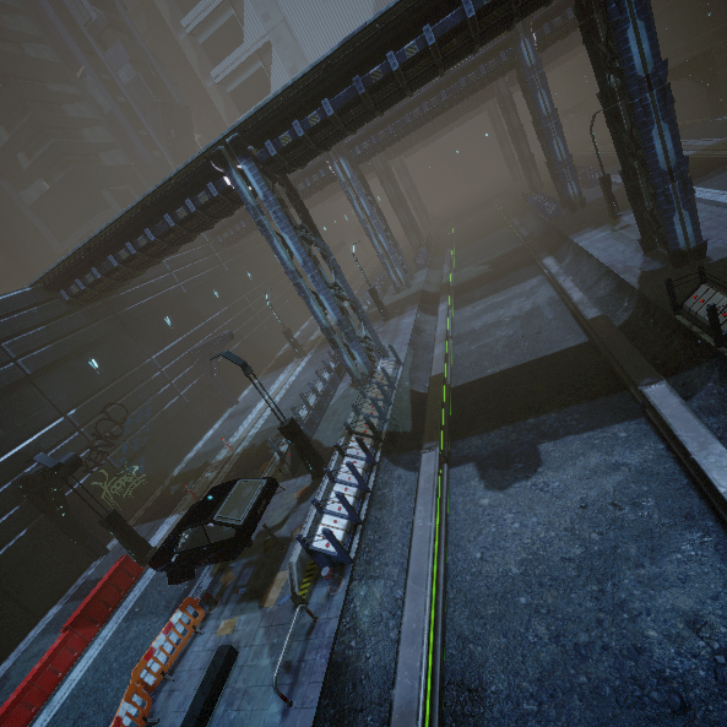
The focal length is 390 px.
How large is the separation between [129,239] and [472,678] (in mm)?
20638

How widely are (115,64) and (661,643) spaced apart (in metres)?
67.4

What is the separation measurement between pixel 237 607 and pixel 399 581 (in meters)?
4.59

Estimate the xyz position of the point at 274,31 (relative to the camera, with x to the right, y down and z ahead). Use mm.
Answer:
(-10686, -39996, 46335)

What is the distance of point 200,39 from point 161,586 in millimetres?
61440

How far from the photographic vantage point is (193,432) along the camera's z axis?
83.5 ft

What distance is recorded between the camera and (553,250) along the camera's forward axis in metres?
25.2

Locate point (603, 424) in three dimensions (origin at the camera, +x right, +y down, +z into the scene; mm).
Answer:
(6966, 1757, 11226)

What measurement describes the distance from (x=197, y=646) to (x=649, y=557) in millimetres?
10976

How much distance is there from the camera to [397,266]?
3129 centimetres

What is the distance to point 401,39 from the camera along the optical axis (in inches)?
499

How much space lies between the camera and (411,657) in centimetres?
788

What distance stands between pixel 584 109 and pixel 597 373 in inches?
2316

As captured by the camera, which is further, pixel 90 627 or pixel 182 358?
pixel 182 358

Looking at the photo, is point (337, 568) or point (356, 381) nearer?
point (337, 568)

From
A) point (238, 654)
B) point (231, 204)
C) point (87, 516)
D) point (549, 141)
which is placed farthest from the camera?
point (549, 141)

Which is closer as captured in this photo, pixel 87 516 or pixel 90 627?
pixel 90 627

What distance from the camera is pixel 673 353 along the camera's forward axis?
1161 cm

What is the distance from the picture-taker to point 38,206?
4508cm

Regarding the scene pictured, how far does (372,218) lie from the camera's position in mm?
29924

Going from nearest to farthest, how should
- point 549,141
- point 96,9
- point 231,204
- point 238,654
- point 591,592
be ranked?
point 591,592 < point 238,654 < point 231,204 < point 549,141 < point 96,9

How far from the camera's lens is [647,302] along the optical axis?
1358cm

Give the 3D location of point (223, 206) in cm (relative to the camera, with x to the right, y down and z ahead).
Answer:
(-608, -689, 1713)
